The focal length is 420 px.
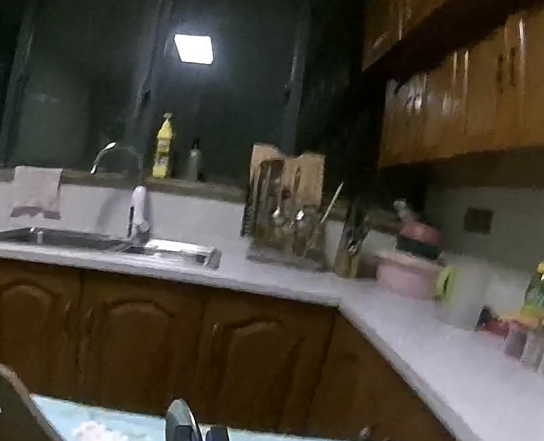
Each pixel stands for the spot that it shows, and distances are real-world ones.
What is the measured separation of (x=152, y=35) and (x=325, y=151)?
0.948 meters

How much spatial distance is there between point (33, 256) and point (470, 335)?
1.205 meters

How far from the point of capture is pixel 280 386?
3.695 ft

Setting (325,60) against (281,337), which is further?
(325,60)

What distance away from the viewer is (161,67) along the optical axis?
1.776 metres

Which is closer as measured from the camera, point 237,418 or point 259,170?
point 237,418

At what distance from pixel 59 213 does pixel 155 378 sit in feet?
2.899

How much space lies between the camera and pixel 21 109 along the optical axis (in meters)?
1.710

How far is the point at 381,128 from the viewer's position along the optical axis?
73.26 inches

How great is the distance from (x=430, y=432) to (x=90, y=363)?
0.953 metres

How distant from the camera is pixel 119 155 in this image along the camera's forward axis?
1.594 m

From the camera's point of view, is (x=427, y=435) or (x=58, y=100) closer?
(x=427, y=435)

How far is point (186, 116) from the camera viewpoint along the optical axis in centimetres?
177.1

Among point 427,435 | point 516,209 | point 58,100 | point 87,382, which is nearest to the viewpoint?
point 427,435

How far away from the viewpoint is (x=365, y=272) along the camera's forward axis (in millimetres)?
1600

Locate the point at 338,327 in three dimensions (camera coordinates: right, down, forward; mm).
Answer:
(182, 280, 1085)

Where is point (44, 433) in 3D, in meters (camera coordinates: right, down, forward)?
(-0.073, 0.067, 0.107)

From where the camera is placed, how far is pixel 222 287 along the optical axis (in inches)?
43.23

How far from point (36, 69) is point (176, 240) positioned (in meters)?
1.151

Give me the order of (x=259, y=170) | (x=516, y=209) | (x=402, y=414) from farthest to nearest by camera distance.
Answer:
1. (x=259, y=170)
2. (x=516, y=209)
3. (x=402, y=414)

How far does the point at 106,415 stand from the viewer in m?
0.382

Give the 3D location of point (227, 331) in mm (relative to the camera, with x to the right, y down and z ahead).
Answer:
(-120, 303, 1102)

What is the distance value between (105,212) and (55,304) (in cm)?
61.1
